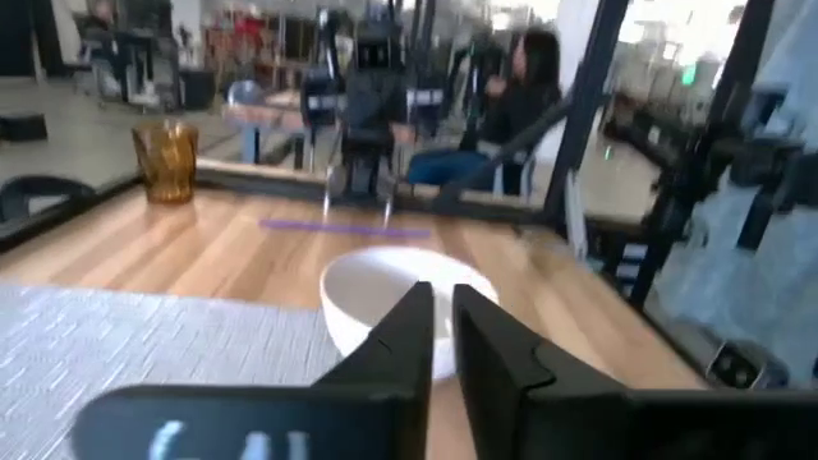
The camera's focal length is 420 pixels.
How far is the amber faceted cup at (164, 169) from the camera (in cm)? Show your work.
Physical size ≈ 12.6 cm
Endpoints: (164, 120), (164, 202)
Size in the image = 202 - 120 = 82 px
Distance = focal length × physical size / size in the image = 420 × 12.6 / 82 = 64.5 cm
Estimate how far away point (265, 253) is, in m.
0.55
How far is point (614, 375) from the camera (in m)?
0.41
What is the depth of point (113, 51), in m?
3.99
